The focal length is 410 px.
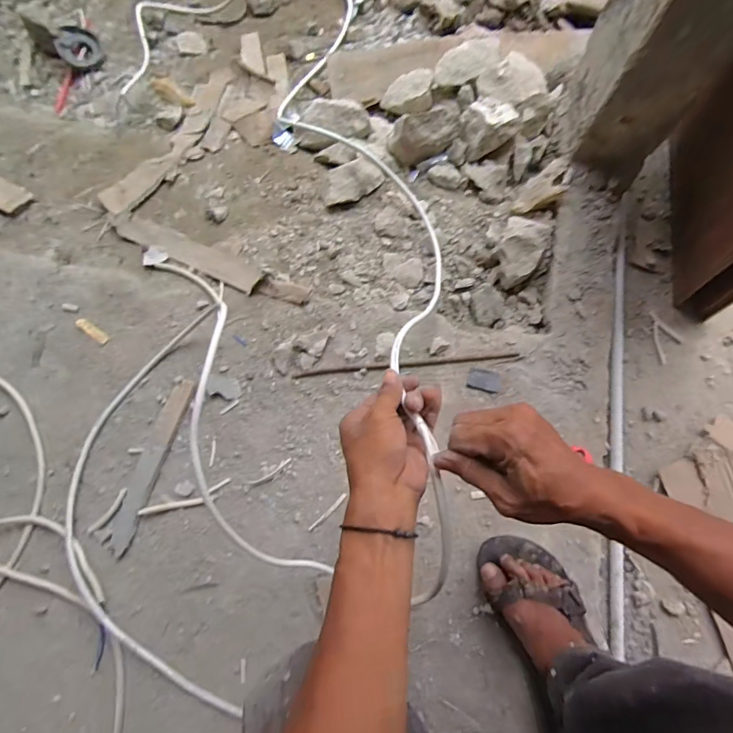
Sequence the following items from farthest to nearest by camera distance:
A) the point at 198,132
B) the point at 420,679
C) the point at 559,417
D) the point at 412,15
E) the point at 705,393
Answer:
the point at 412,15 > the point at 198,132 > the point at 705,393 > the point at 559,417 > the point at 420,679

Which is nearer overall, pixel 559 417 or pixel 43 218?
pixel 559 417

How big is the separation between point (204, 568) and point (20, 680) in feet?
0.886

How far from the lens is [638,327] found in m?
0.729

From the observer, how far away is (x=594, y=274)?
694 millimetres

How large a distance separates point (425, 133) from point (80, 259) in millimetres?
656

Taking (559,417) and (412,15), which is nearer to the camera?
(559,417)

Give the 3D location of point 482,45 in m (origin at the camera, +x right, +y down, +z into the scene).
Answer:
(0.219, -0.607, 0.770)

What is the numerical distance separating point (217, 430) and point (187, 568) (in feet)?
0.654

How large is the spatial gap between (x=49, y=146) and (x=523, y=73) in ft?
3.065

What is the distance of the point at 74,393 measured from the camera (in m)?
0.653

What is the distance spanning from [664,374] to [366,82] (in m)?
0.795

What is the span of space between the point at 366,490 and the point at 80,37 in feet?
3.884

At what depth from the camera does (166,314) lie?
0.678 metres

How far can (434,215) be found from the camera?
0.739m

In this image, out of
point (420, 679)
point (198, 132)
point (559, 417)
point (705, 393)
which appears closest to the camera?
point (420, 679)

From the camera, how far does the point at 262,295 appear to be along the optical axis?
2.225 feet

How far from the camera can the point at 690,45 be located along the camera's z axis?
0.518m

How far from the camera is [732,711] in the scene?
0.808 ft

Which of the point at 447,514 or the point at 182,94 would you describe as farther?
the point at 182,94

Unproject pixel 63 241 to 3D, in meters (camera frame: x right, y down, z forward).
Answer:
(-0.541, -0.224, 0.730)

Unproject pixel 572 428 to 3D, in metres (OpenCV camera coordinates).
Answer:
(0.314, 0.095, 0.621)

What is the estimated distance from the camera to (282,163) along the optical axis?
78.9cm
